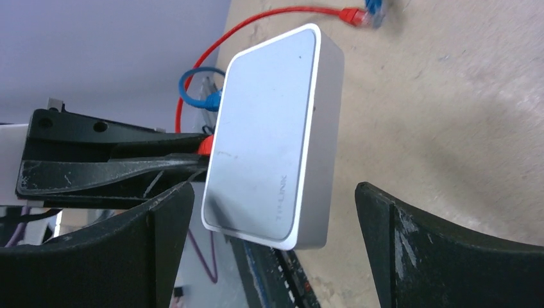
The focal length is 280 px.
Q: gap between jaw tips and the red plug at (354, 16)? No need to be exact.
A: around 19 cm
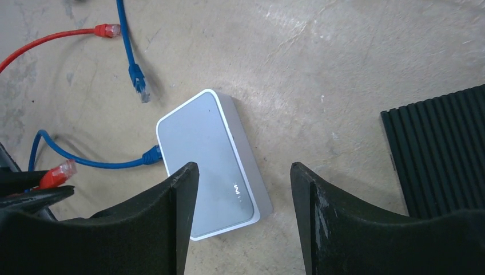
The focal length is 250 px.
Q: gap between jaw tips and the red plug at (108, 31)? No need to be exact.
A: around 24 cm
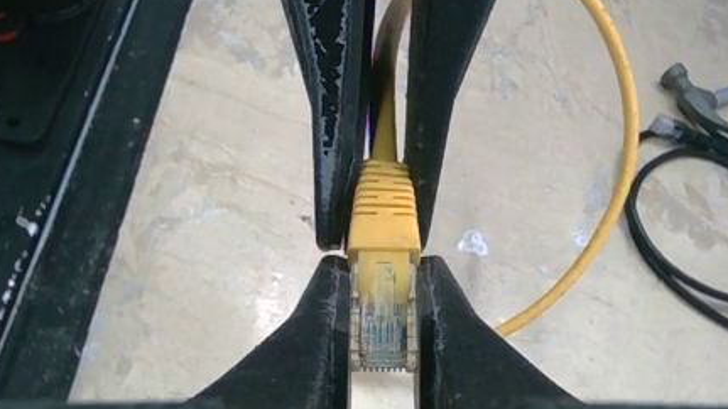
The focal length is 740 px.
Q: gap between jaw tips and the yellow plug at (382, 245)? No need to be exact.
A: around 2 cm
